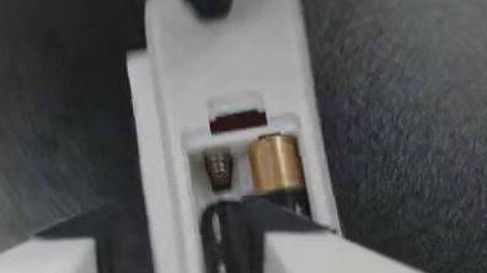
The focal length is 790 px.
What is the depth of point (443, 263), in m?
0.218
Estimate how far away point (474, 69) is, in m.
0.233
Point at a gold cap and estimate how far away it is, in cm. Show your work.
Location: (274, 160)
Edges: (271, 136), (280, 189)
Apparent size = √((280 - 271)² + (189 - 136)²) = 54 px
Real size ≈ 1.5 cm
Depth = focal length × real size / apparent size = 790 × 1.5 / 54 = 21.9 cm
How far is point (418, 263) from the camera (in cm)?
21.9
